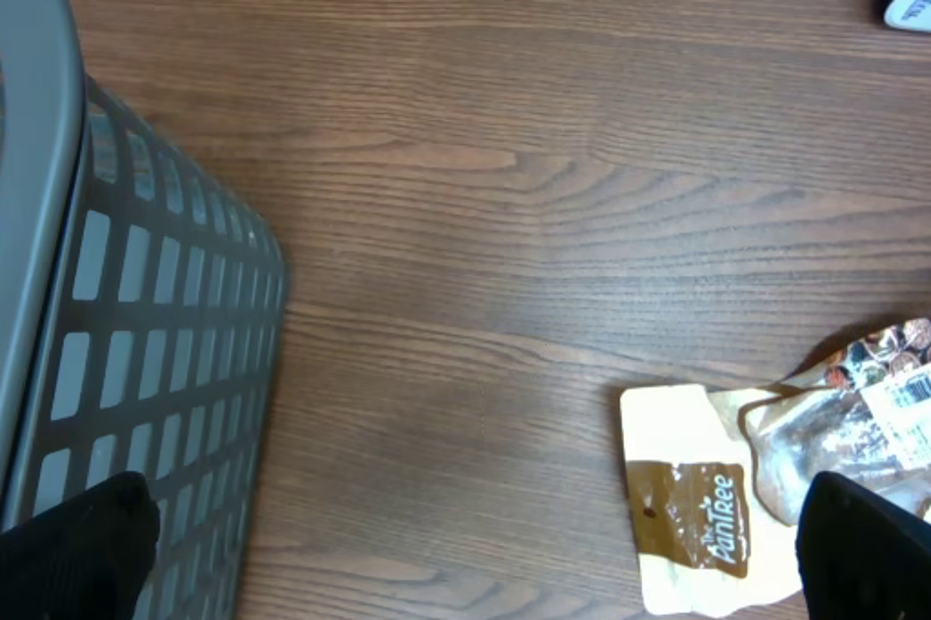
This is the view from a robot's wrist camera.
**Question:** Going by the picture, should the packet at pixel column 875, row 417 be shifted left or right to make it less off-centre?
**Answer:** Left

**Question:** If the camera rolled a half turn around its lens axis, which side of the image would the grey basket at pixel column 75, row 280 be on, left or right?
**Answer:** Right

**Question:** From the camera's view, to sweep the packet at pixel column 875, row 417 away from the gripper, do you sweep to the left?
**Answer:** No

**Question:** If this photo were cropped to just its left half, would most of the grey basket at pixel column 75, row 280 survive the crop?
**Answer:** Yes

